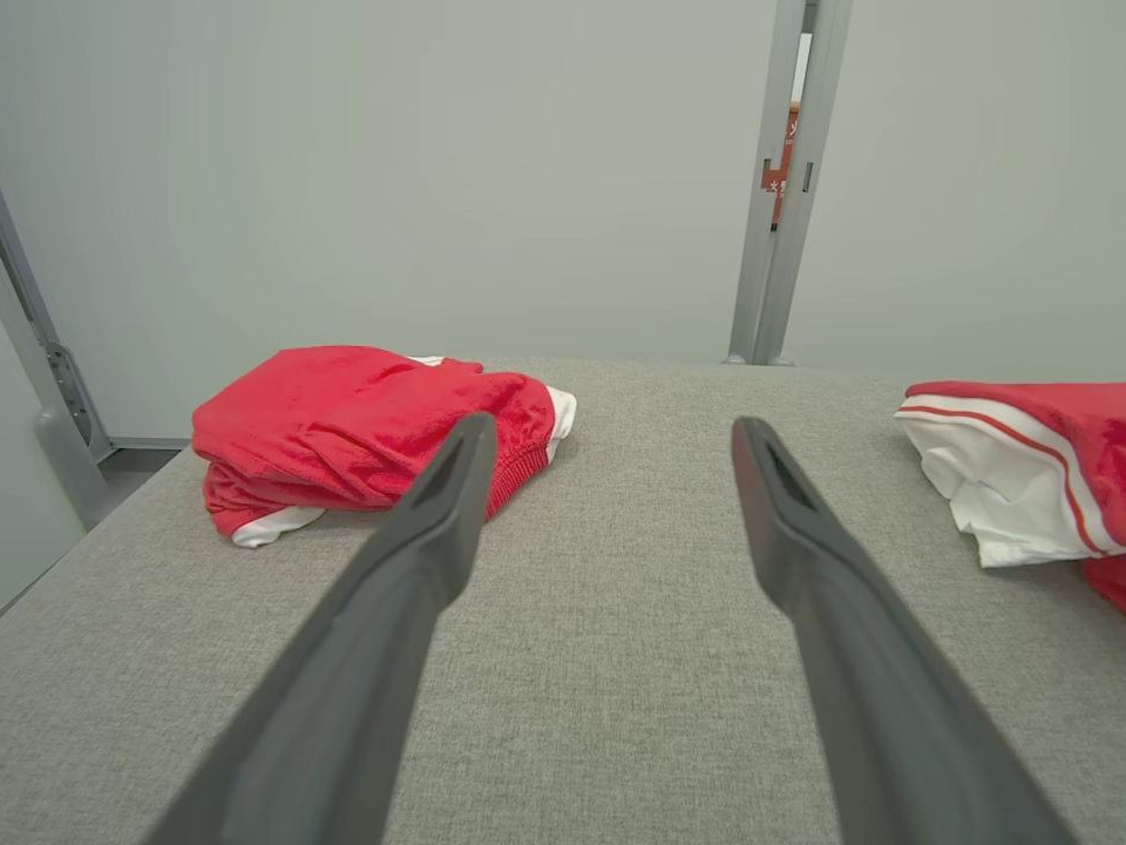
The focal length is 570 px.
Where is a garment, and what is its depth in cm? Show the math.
Pixel: (321, 432)
Edge pixels: (202, 457), (574, 410)
Size in the image = sqrt((574 - 202)^2 + (457 - 410)^2) = 375 px
Real size ≈ 19.2 cm
Depth = focal length * real size / size in the image = 570 * 19.2 / 375 = 29.2 cm
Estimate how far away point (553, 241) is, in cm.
73.5
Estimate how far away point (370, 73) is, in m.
0.643
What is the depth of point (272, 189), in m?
0.703
